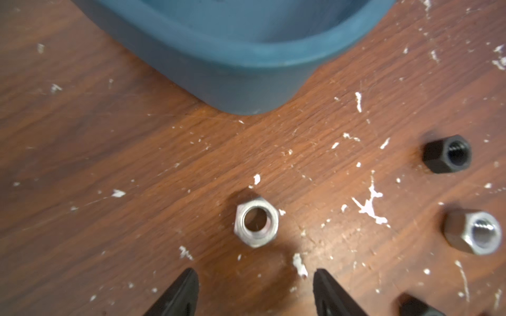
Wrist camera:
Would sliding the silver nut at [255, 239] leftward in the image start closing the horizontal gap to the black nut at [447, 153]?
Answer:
no
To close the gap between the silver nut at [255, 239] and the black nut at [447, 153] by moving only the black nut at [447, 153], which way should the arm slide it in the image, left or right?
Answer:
left
